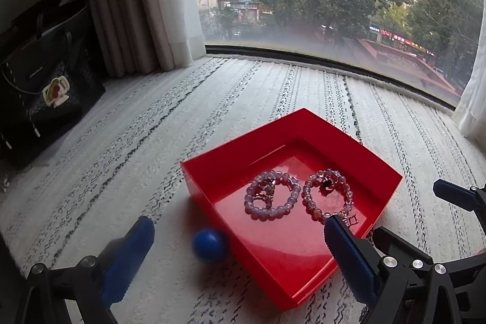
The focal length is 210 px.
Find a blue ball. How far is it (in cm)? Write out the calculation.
Location: (209, 245)
Edges: (191, 246), (228, 246)
Size in pixels = 228 - 191 = 37 px
Actual size ≈ 3.1 cm
Distance = focal length · actual size / size in pixels = 210 · 3.1 / 37 = 17.6 cm
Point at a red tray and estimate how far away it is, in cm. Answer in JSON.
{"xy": [223, 167], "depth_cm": 25.2}
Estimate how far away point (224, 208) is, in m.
0.24
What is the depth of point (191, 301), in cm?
16.3
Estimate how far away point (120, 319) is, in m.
0.14
